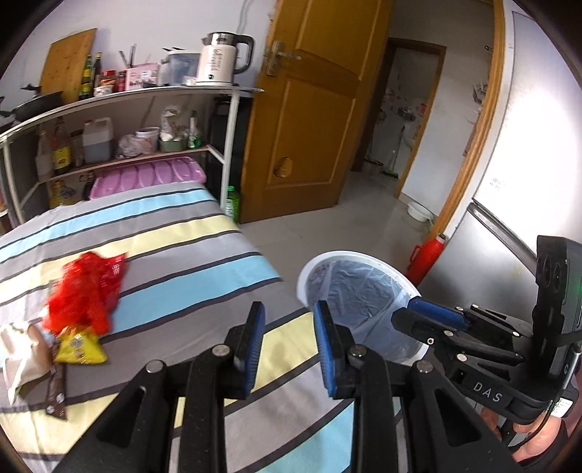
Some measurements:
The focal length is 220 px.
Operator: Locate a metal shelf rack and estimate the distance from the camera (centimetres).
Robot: x=228, y=145, 84 centimetres
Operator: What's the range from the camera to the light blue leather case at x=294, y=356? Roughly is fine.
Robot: The camera can't see the light blue leather case from here.
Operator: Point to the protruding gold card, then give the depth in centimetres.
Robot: I can't find the protruding gold card in this picture.
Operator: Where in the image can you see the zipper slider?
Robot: I'd need a view that shows the zipper slider, and this one doesn't.
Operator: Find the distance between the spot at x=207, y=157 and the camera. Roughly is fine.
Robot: roughly 114 centimetres
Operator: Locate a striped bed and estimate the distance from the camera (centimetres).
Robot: x=204, y=233, 30 centimetres
